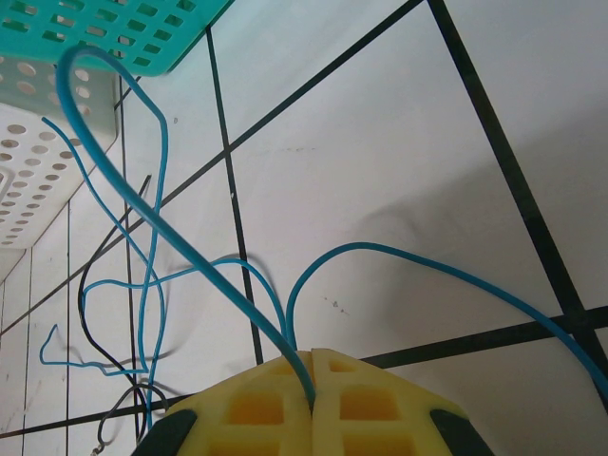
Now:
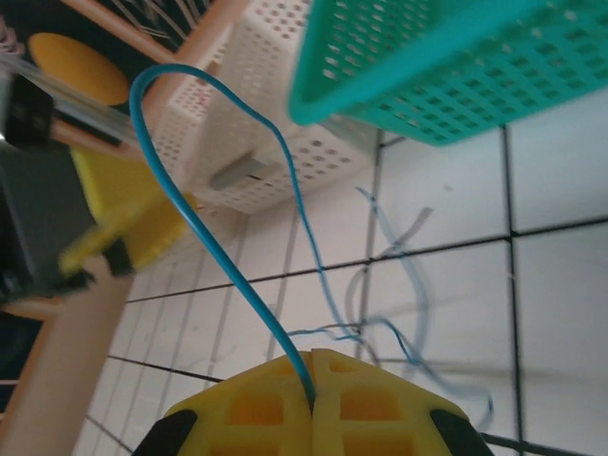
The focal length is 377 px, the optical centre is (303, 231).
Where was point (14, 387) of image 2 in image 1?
out of view
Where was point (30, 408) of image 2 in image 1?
out of view
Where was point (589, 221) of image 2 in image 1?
[282, 106]
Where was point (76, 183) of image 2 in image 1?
out of view
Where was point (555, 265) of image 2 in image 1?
[264, 167]
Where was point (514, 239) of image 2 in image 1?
[230, 153]
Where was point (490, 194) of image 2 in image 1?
[206, 110]
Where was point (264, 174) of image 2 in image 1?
out of view
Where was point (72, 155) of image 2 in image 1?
out of view
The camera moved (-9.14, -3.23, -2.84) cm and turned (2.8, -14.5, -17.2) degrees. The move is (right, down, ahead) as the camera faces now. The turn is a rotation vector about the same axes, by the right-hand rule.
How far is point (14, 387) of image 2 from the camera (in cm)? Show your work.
In image 1: out of view, so can't triangulate
Depth by eye ≈ 64.8 cm
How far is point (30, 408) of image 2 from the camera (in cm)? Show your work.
In image 1: out of view, so can't triangulate
Depth by eye ≈ 65.5 cm
